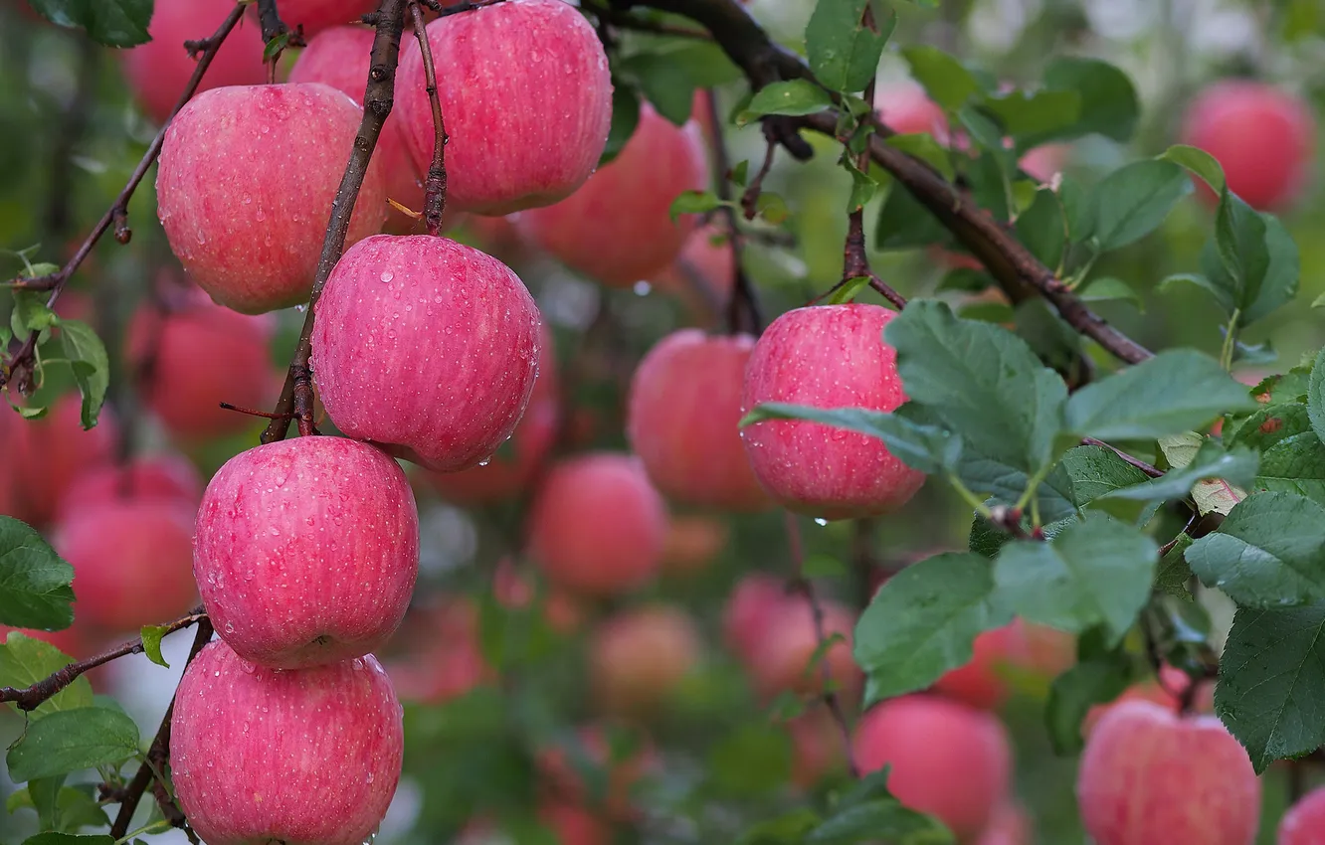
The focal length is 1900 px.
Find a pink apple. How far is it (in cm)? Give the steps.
Position in the image: (424, 350)
Endpoints: (352, 247), (495, 449)
Apparent size = √((495 - 352)² + (449 - 247)²) = 247 px
True size ≈ 8.9 cm
Distance from the camera = focal length × true size / apparent size = 1900 × 8.9 / 247 = 68.5 cm
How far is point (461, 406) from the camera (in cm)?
69.0
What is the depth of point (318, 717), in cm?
69.1
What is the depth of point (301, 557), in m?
0.661
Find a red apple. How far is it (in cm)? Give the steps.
Position in the image: (260, 190)
Endpoints: (212, 298), (307, 84)
Apparent size = √((307 - 212)² + (298 - 84)²) = 234 px
True size ≈ 9.1 cm
Distance from the camera = focal length × true size / apparent size = 1900 × 9.1 / 234 = 73.9 cm
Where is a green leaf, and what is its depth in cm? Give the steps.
Position in the image: (873, 423)
Endpoints: (757, 406), (961, 450)
Apparent size = √((961 - 757)² + (450 - 406)²) = 209 px
True size ≈ 6.7 cm
Distance from the camera = focal length × true size / apparent size = 1900 × 6.7 / 209 = 60.9 cm
